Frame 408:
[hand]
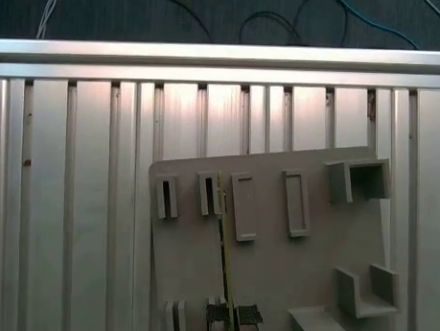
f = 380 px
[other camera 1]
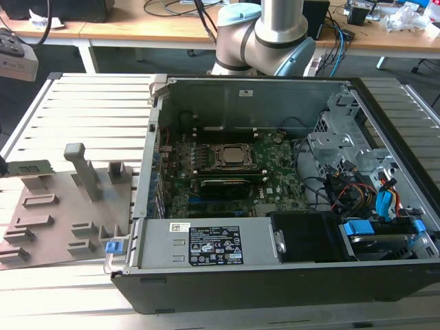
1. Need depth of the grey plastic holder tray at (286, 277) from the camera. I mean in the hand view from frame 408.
33.9 cm
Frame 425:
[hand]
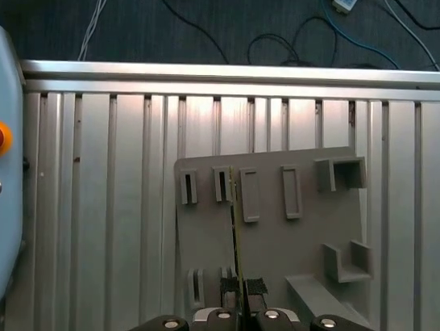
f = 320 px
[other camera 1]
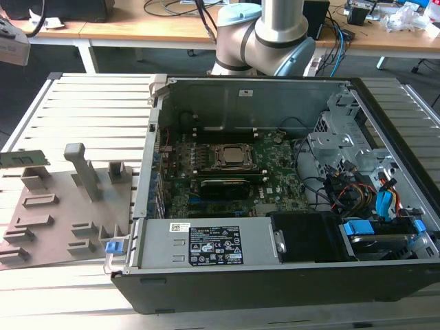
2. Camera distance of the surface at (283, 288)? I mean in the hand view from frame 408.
33.8 cm
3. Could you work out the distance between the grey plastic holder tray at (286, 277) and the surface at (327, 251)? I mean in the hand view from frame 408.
4.4 cm
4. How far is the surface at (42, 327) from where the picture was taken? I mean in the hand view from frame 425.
35.4 cm
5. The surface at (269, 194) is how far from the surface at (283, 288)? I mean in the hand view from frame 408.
8.5 cm
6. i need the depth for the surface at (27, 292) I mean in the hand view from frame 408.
33.1 cm
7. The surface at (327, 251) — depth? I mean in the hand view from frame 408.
34.2 cm
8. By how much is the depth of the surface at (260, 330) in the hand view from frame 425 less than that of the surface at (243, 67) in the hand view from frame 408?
25.4 cm
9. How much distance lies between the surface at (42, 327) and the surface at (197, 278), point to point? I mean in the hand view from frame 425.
18.7 cm
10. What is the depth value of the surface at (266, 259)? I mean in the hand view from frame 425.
35.6 cm
